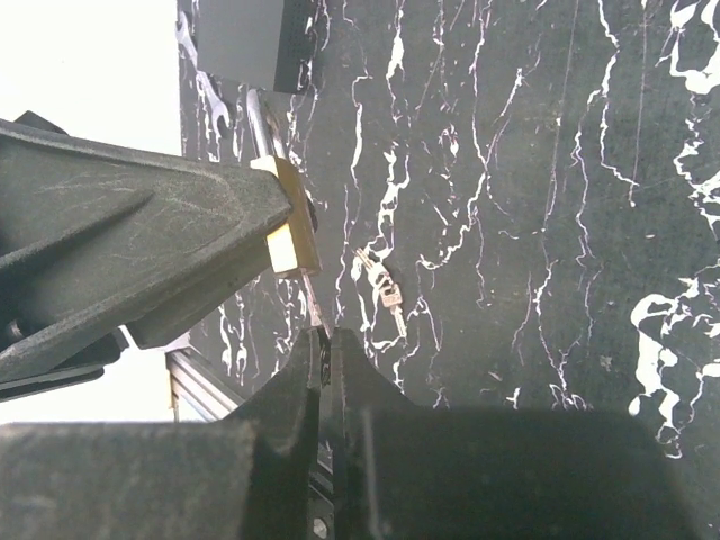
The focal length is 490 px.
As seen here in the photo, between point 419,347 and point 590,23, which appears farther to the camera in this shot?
point 419,347

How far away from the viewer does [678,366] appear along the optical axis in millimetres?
239

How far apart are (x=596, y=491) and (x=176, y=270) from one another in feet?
0.347

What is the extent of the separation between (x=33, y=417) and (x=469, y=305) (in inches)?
24.48

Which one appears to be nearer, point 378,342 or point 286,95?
point 378,342

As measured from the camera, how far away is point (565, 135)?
26.6cm

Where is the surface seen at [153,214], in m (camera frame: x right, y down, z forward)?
(-0.053, -0.014, 0.121)

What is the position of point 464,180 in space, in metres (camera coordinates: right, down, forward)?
(0.066, -0.057, 0.316)

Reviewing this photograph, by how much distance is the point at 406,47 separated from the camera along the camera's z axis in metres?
0.338

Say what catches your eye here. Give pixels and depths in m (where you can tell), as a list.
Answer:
- thin metal key (314, 302)
- padlock (291, 219): 0.127 m

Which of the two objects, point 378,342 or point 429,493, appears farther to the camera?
point 378,342

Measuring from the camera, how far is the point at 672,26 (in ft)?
0.740

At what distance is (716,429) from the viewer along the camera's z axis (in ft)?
0.756

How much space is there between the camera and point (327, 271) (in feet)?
1.415

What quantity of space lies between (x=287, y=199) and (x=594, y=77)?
205mm

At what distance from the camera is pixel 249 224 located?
0.396ft

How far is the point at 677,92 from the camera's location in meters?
0.227

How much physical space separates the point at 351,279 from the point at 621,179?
0.718ft
